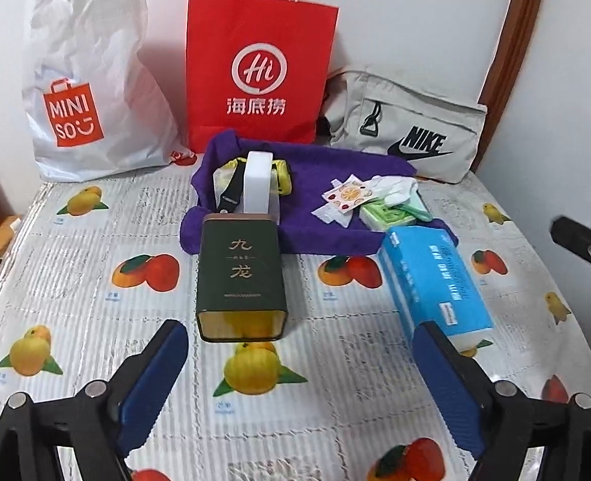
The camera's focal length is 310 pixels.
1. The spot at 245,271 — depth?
about 10.9 inches
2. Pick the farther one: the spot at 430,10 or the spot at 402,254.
the spot at 430,10
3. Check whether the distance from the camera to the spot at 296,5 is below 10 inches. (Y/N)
N
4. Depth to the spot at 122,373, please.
about 3.0 inches
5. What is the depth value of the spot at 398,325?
about 13.3 inches
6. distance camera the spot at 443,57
about 22.8 inches
